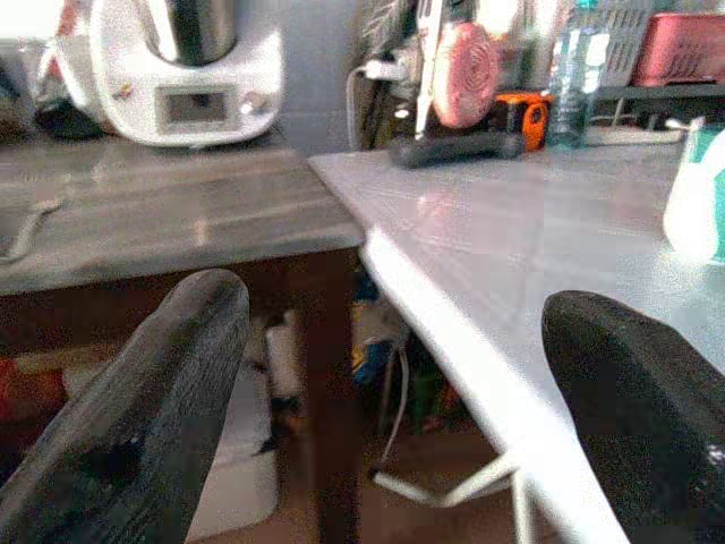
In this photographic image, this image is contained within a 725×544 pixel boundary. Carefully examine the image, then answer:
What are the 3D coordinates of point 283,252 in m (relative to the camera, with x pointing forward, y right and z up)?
(0.421, -0.074, 0.018)

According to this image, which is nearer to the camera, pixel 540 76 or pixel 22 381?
pixel 540 76

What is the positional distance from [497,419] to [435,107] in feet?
1.878

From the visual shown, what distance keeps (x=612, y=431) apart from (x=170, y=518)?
7.1 cm

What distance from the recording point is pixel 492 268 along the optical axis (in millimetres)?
356

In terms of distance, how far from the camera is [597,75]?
0.692 metres

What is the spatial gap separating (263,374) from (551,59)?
31.00 inches

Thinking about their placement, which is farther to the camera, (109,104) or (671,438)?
(109,104)

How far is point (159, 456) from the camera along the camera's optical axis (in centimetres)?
6.1

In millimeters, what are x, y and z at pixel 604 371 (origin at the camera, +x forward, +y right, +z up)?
(79, 42, -17)

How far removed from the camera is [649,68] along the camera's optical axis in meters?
0.875

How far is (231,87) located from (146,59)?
13.8 centimetres

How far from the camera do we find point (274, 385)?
95.1cm

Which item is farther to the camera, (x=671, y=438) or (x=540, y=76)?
(x=540, y=76)

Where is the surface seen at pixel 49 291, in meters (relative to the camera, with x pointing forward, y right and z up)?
(0.375, -0.258, -0.017)

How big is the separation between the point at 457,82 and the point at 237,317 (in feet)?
2.214

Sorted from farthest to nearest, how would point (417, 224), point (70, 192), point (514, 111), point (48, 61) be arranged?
point (48, 61) → point (514, 111) → point (70, 192) → point (417, 224)

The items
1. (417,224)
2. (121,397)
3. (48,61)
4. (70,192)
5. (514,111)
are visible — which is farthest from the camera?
(48,61)

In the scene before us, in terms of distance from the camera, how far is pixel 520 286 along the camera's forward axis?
329 millimetres

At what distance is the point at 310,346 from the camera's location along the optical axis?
1.672 feet

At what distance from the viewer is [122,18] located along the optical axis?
2.397 ft

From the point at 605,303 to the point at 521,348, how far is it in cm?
18.0

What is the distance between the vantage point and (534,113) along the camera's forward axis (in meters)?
0.699
